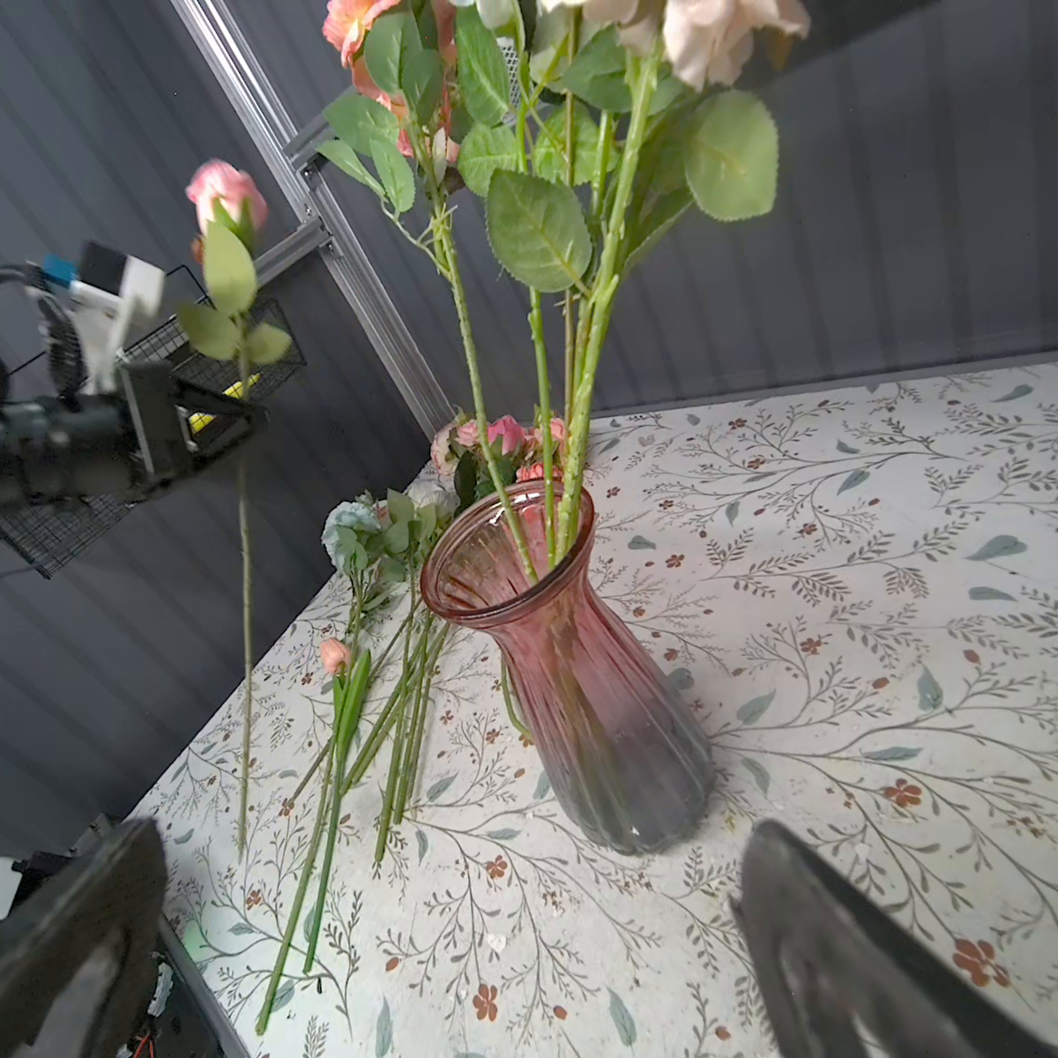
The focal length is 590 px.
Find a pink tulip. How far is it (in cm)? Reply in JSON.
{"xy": [332, 648], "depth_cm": 67.6}
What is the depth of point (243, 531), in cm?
84.7
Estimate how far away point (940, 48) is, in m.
0.44
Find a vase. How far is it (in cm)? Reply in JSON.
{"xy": [614, 729], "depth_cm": 32.4}
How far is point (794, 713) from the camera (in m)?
0.39
